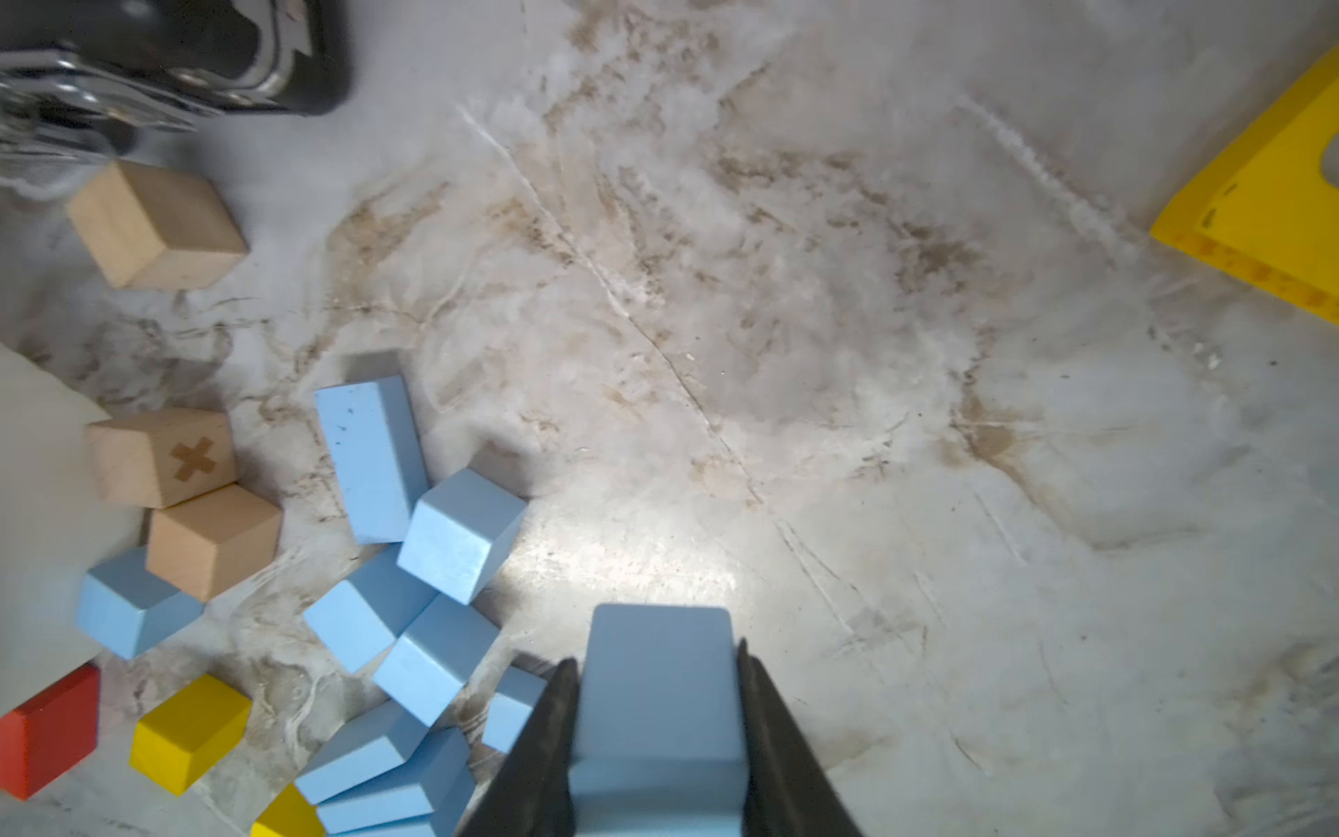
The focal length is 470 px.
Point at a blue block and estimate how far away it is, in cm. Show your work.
Position in the image: (365, 413)
Endpoints: (358, 383), (395, 542)
Size in the image = √((395 - 358)² + (542 - 383)²) = 163 px
True size ≈ 6.0 cm
Depth = focal length × true size / size in the image = 470 × 6.0 / 163 = 17.3 cm
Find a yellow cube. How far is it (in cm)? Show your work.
Position in the image: (188, 734)
Endpoints: (164, 703), (216, 761)
Size in the image = √((216 - 164)² + (761 - 703)²) = 78 px
True size ≈ 3.7 cm
Depth = focal length × true size / size in the image = 470 × 3.7 / 78 = 22.3 cm
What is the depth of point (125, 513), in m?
0.210
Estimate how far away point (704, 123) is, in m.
0.151
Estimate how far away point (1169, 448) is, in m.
0.150
